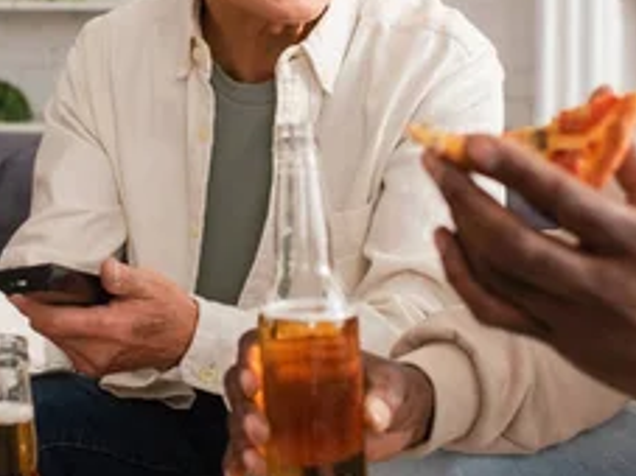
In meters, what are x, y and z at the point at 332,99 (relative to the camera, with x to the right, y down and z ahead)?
(0.02, -0.17, 2.13)

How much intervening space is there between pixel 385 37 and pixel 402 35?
0.8 inches

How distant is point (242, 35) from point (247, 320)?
18.6 inches

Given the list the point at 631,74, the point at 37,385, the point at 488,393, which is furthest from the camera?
the point at 631,74

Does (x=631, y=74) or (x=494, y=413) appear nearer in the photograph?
(x=494, y=413)

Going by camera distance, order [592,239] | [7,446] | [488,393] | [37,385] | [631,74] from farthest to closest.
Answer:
[631,74] > [37,385] > [488,393] > [7,446] > [592,239]

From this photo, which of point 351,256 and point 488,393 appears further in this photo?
point 351,256

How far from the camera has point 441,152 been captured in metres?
1.11

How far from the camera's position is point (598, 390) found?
160 centimetres

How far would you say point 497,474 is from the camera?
160cm

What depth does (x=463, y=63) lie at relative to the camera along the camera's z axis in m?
2.12

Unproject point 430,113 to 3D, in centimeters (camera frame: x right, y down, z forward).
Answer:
(13, -15, 209)

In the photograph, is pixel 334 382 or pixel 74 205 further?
pixel 74 205

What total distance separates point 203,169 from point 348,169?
186 millimetres

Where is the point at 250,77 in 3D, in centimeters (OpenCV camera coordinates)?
(-9, -21, 221)

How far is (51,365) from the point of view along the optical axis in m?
2.13

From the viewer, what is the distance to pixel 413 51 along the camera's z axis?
213 centimetres

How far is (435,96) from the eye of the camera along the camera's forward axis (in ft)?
6.87

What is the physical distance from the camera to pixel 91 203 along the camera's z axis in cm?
220

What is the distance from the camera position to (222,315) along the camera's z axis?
1879 mm

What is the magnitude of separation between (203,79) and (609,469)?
828 mm

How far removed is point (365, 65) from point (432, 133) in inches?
40.2
